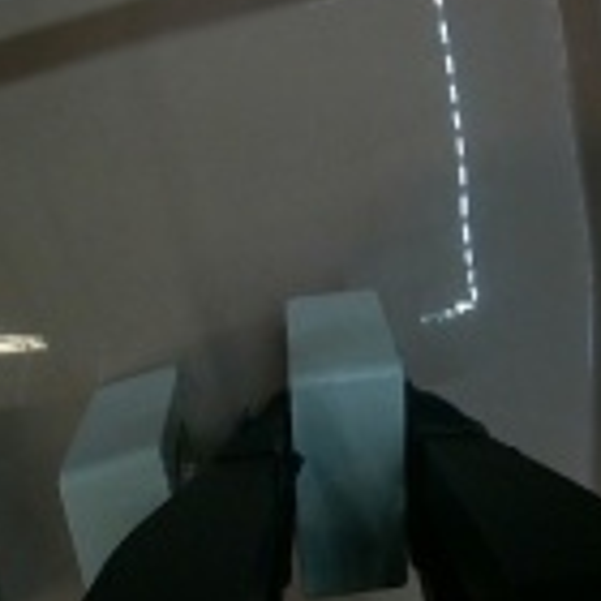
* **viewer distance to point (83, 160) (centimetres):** 15.5
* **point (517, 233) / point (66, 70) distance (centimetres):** 11.1
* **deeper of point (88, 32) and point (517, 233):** point (517, 233)
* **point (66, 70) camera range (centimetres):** 15.2
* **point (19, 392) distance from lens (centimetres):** 15.9
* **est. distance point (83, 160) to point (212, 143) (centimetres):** 2.9
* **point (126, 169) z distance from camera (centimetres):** 15.6
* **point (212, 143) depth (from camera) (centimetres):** 15.8
